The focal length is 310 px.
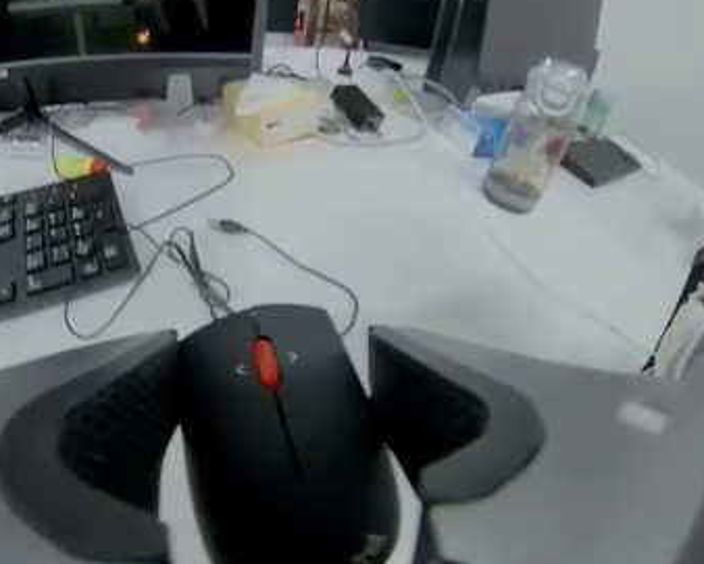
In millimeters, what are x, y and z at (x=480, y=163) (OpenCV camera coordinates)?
(211, -176, 481)

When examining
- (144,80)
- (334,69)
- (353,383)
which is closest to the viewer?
(353,383)

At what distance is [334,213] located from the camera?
0.31 metres

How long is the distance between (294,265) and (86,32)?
0.31 metres

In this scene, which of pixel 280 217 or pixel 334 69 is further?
pixel 334 69

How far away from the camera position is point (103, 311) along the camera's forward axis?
17.2cm

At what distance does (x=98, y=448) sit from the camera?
6.6 cm

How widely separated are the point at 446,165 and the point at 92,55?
18.76 inches

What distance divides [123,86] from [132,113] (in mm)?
71

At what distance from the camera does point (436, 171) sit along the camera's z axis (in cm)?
42.2

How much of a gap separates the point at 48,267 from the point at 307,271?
192mm

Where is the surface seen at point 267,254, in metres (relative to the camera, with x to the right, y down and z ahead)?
(-0.067, -0.020, 0.249)

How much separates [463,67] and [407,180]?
42.3 centimetres

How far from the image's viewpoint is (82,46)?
173 mm

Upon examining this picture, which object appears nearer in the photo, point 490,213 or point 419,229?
point 419,229

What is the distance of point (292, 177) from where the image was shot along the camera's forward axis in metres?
0.33

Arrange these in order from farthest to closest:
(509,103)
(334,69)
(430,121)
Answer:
(334,69), (430,121), (509,103)

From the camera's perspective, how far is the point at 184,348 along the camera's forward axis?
4.34 inches

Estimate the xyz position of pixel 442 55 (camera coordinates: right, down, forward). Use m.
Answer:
(0.224, -0.465, 0.572)

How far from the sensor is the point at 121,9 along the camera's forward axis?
0.17 meters

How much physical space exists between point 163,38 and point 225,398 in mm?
336

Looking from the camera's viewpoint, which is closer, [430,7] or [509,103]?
[509,103]

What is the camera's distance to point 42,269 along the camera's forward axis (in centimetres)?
15.2
